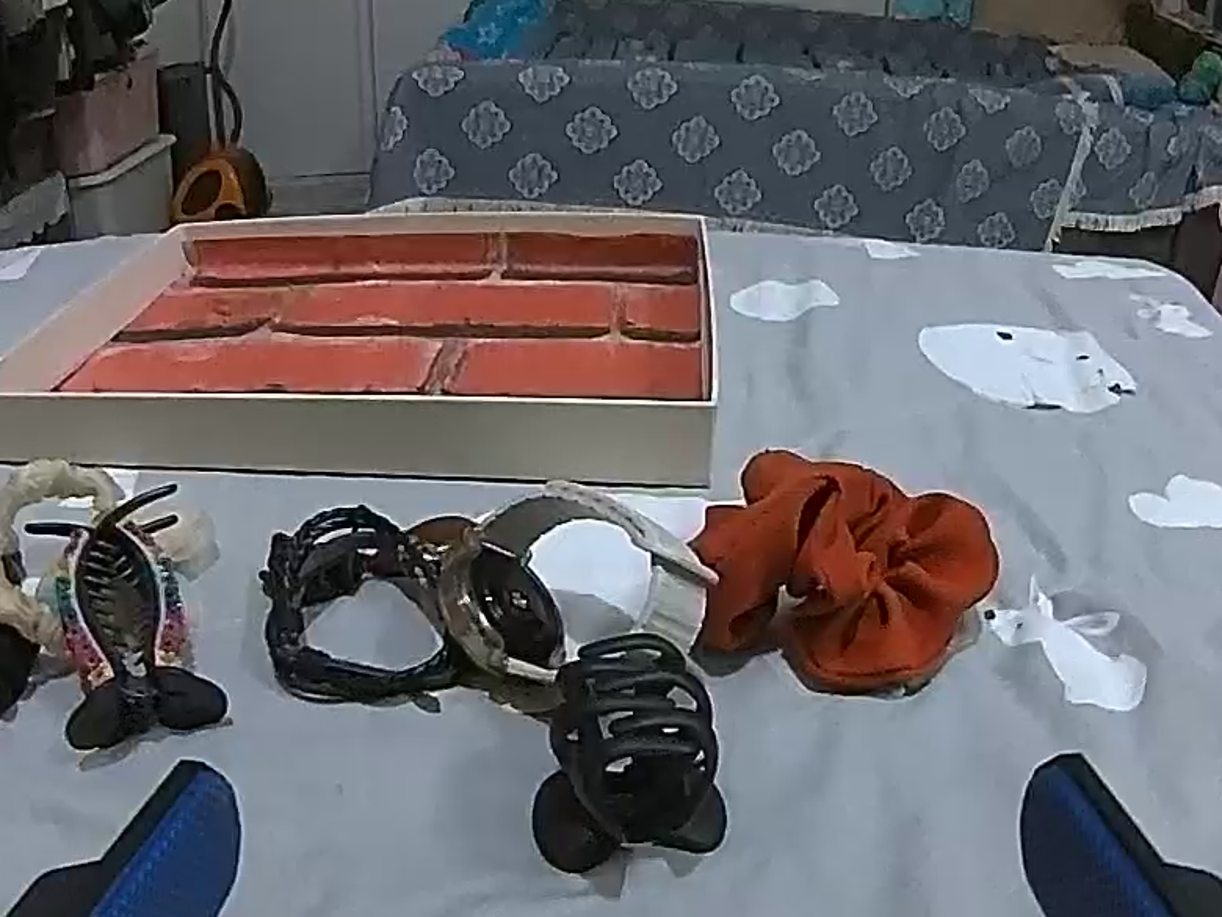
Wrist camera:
| the watch at <477, 594> depth (from camera) (cm) | 27 |
| the orange scrunchie real width (cm) | 8 |
